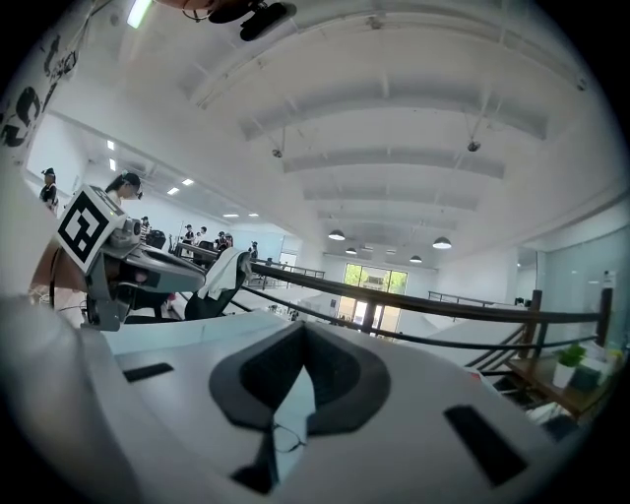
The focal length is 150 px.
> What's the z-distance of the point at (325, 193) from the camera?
497.4 cm
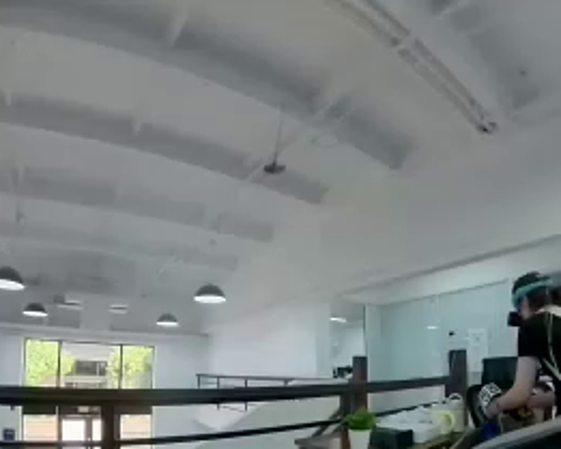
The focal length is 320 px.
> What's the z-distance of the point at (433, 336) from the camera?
511.1 cm
